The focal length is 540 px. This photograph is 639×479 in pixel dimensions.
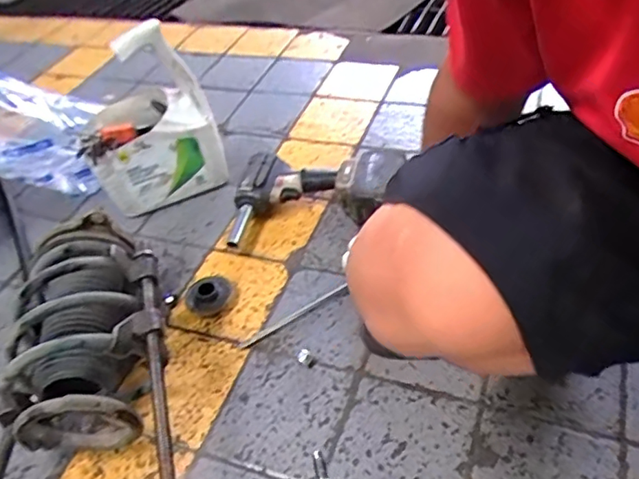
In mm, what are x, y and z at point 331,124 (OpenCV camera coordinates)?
(25, -224, 1065)

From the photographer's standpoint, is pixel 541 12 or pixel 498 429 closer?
pixel 541 12

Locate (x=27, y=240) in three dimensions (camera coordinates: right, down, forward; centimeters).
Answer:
(-55.5, 0.2, 105.5)

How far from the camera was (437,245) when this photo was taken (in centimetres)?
29.0

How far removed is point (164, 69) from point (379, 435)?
106.6 centimetres

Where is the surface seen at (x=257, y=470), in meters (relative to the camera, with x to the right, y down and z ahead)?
(-0.071, 0.267, 0.627)

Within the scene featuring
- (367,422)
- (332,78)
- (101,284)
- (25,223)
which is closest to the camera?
(367,422)

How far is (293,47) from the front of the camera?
131.9cm

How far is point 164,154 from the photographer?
2.955 ft

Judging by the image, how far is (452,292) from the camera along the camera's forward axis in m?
0.286

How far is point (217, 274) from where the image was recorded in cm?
84.6

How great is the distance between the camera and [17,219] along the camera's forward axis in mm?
1087

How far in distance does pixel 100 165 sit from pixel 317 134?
1.293 feet

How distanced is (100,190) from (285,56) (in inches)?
21.41

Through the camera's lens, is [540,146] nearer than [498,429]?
Yes

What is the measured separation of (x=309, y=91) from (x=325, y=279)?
0.522 m

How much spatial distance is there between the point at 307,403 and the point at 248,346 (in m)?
0.124

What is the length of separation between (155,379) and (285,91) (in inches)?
30.73

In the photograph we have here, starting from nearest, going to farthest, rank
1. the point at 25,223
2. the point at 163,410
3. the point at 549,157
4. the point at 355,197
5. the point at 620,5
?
the point at 620,5 < the point at 549,157 < the point at 163,410 < the point at 355,197 < the point at 25,223

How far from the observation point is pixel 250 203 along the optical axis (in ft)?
2.854

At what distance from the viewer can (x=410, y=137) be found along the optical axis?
1.023m

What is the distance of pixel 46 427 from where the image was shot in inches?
24.93

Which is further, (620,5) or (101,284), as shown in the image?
(101,284)
